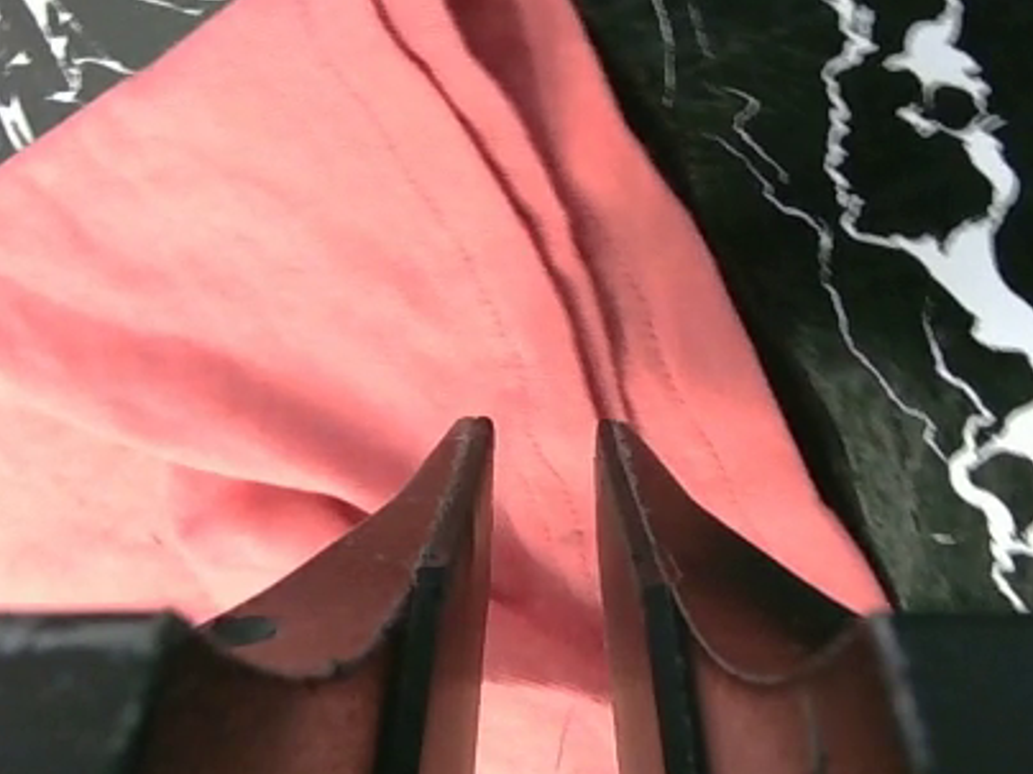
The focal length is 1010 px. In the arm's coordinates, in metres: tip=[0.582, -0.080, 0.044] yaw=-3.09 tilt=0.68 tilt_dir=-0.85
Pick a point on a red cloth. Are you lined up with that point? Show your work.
Red cloth: pixel (374, 218)
Spot straight below the gripper: (601, 380)
Gap right in the picture ≈ -0.042 m
Gap up in the picture ≈ 0.023 m
Picture right, in the arm's axes = (cos(yaw), sin(yaw)) = (cos(-3.09), sin(-3.09)) = (-0.999, -0.052)
Picture up, in the arm's axes = (-sin(yaw), cos(yaw)) = (0.052, -0.999)
Move = gap right × picture right + gap up × picture up = -0.042 × (-0.999, -0.052) + 0.023 × (0.052, -0.999) = (0.043, -0.021) m
Target = tip + move = (0.582, -0.080) + (0.043, -0.021) = (0.625, -0.101) m
Length of the move = √(0.043² + (-0.021)²) = 0.048 m
Lined up (within 0.02 m)? 0.048 ≥ 0.02, so no
